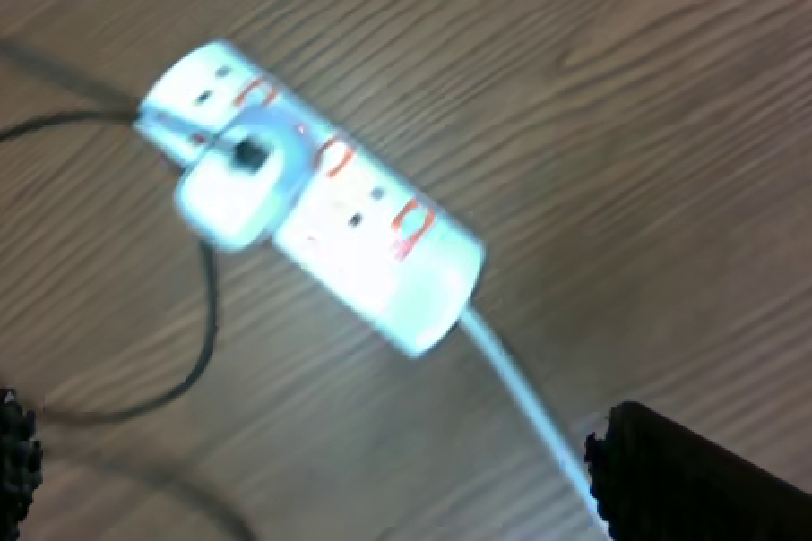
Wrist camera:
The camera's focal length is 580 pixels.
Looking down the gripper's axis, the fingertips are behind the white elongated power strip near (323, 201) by twenty-one centimetres.
